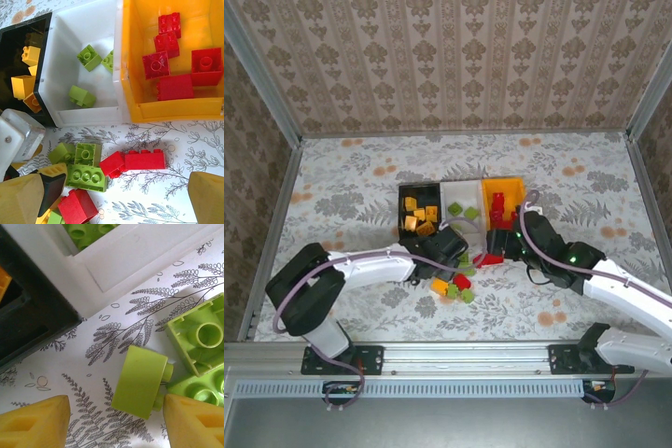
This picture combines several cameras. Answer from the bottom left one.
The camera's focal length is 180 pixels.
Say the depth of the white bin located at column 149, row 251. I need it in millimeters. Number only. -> 82
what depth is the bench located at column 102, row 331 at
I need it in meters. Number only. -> 0.120
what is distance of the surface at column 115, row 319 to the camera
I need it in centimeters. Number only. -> 11.9
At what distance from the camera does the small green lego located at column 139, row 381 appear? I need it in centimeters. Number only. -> 8.5
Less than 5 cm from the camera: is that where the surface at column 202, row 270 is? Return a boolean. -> False
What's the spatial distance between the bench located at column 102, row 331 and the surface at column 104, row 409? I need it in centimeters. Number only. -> 5.1
